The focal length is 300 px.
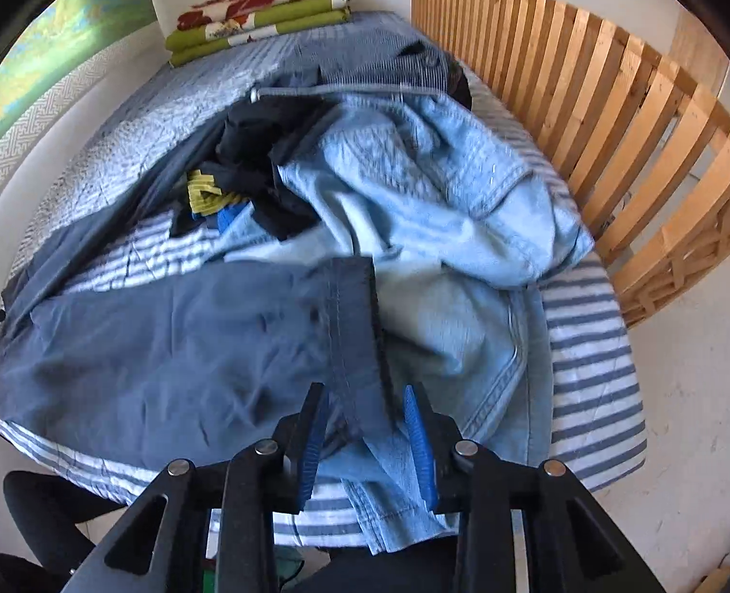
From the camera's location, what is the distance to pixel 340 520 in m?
0.18

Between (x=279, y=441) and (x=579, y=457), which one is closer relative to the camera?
(x=279, y=441)

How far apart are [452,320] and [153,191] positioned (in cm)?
40.9

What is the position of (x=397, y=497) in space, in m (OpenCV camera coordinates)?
(0.024, 0.145, 0.180)

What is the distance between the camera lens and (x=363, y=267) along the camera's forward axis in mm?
182

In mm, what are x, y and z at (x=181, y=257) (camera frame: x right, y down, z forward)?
(-222, -50, 312)

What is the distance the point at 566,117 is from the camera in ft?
0.98

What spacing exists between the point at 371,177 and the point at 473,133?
0.10 meters

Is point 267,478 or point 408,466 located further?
point 408,466

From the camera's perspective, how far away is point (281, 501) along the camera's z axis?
0.06 m

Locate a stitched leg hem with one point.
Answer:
(355,308)

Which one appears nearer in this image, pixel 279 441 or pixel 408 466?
pixel 279 441

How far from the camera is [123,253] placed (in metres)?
0.33

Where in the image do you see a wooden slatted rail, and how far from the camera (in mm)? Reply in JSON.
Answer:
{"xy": [580, 101], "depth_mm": 251}

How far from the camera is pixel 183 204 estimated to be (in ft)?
1.10

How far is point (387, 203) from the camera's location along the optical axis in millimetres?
230

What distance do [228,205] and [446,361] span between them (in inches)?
10.57

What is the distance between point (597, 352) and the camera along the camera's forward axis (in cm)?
22.8

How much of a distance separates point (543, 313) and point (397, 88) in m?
0.25
